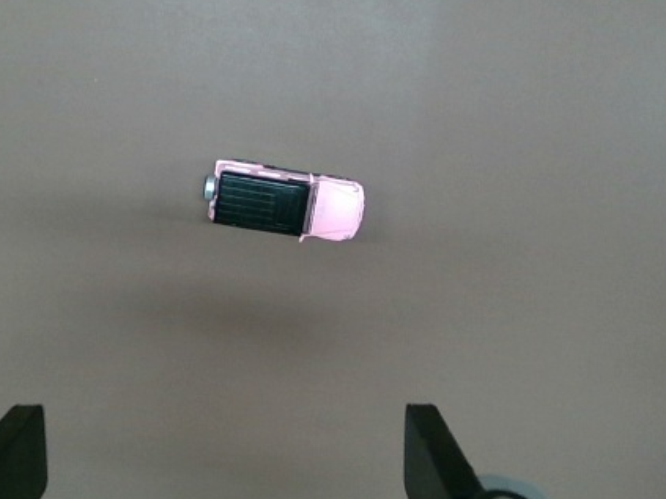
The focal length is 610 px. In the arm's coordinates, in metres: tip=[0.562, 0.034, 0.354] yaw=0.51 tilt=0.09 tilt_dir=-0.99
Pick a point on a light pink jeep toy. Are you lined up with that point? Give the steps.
Light pink jeep toy: at (251, 195)
Going straight down, the gripper lands at: (249, 197)
Offset right in the picture ≈ 0.002 m
Offset up in the picture ≈ 0.001 m
Picture right, in the arm's axes = (cos(yaw), sin(yaw)) = (cos(0.51), sin(0.51)) = (0.873, 0.488)
Picture up, in the arm's axes = (-sin(yaw), cos(yaw)) = (-0.488, 0.873)
Move = offset right * picture right + offset up * picture up = 0.002 * (0.873, 0.488) + 0.001 * (-0.488, 0.873) = (0.001, 0.002) m
Goal = tip + move = (0.562, 0.034) + (0.001, 0.002) = (0.563, 0.036) m
Distance to move = sqrt(0.001^2 + 0.002^2) = 0.002 m
Lined up (within 0.02 m)? 0.002 < 0.02, so yes
